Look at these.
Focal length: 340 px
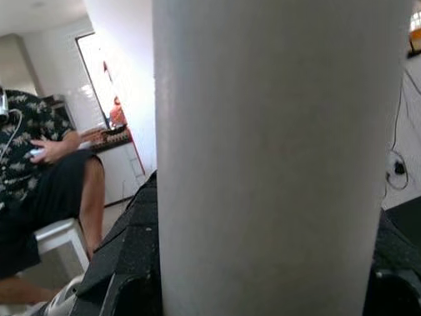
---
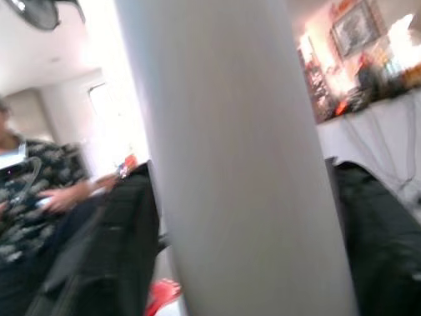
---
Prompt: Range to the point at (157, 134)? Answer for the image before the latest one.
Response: 6.0 centimetres

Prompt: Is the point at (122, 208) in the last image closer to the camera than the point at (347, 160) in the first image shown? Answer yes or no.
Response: no

